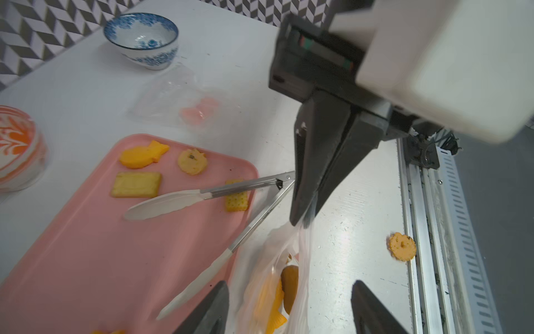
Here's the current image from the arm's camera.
How far should the end effector advance along its axis to be level with the pink tray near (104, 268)? A rough figure will do.
Answer: 9 centimeters
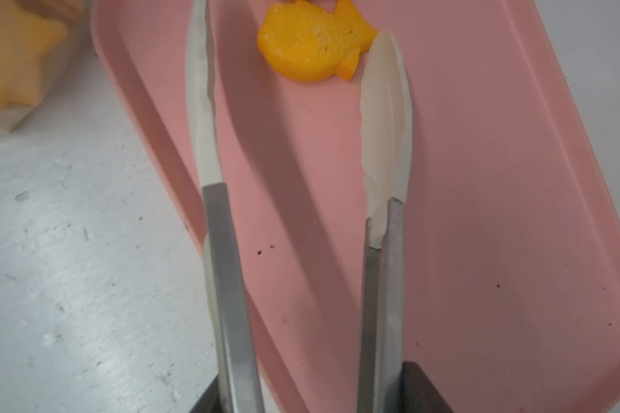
How far should the end effector advance along its axis to be level with the pink tray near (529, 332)? A rough figure will do.
Answer: 7 centimeters
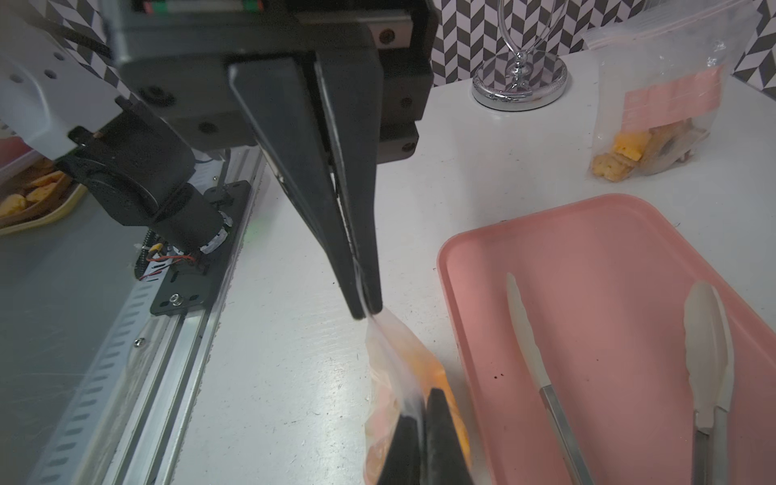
How far should the end effector advance along its axis to be level with the bag near (669, 54)? A rough figure will do.
Answer: 27 centimeters
